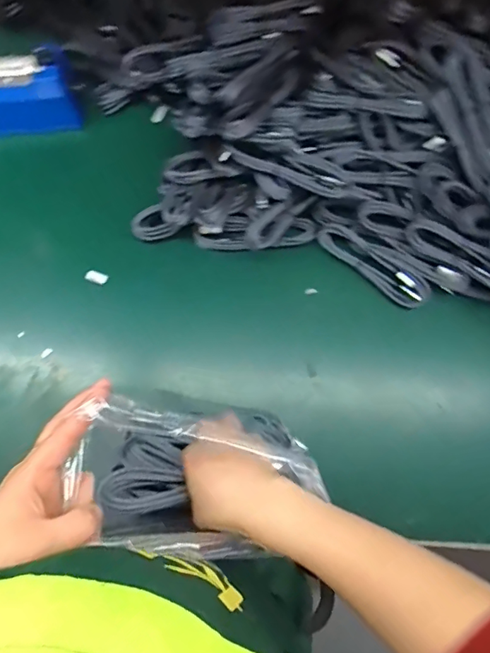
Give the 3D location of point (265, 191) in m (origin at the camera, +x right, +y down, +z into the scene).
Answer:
(0.025, -0.167, 0.604)

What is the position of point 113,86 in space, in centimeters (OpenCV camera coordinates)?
(-18.8, -34.2, 69.5)

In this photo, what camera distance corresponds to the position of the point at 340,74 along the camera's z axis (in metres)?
0.604

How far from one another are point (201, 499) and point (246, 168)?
40.0 centimetres

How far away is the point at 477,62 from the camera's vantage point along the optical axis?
56.8 centimetres

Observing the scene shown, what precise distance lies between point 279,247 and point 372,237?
0.125 meters

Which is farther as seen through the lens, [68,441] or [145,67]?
[145,67]

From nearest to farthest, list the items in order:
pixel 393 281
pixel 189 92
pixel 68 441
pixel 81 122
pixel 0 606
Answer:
pixel 0 606 → pixel 68 441 → pixel 189 92 → pixel 393 281 → pixel 81 122

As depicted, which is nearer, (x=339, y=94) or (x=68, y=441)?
(x=68, y=441)

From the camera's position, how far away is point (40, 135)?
26.93 inches

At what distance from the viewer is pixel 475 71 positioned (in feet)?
1.866

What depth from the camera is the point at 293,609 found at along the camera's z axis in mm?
449

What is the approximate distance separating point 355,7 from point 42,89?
0.413 m

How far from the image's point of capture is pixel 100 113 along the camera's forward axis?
2.265 ft

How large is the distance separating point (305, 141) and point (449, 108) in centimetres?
17.2

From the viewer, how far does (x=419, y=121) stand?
59.1 cm

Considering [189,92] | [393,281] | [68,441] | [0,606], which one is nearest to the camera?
[0,606]

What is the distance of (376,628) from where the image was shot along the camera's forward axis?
11.32 inches

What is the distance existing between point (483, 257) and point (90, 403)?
50.2 cm

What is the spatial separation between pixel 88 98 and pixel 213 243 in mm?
275

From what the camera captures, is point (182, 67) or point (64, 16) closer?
point (182, 67)

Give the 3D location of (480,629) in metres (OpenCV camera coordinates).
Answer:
(0.130, 0.168, 0.269)

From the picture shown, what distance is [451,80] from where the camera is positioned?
58.0 centimetres
